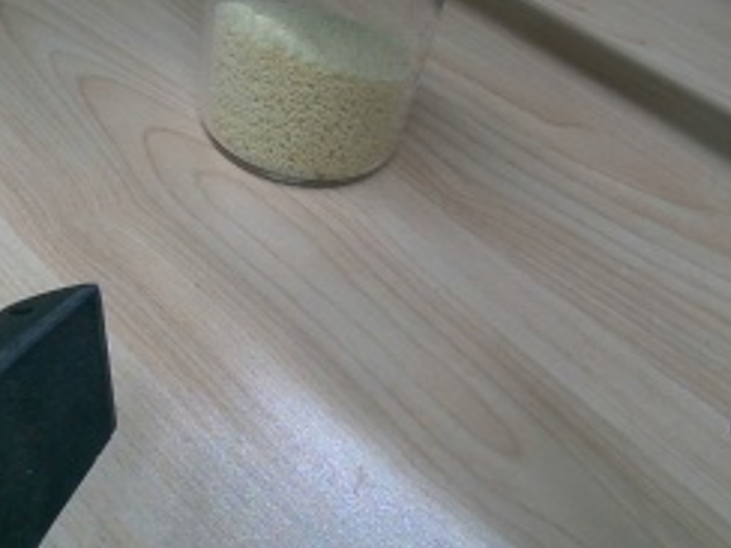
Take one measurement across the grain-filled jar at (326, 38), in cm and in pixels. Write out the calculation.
Actual size ≈ 5.3 cm
Edge pixels: (208, 28), (426, 47)
Apparent size = √((426 − 208)² + (47 − 28)²) = 219 px
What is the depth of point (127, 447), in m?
0.116
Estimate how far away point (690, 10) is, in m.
0.336
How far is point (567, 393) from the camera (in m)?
0.146
